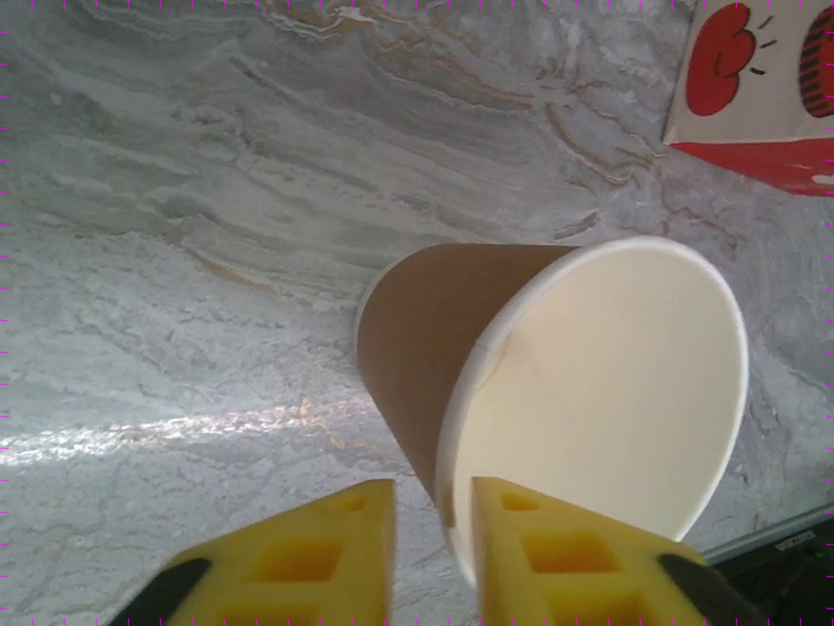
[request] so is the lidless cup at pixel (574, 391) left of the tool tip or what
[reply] No.
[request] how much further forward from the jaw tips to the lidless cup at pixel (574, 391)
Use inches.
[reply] 2.7
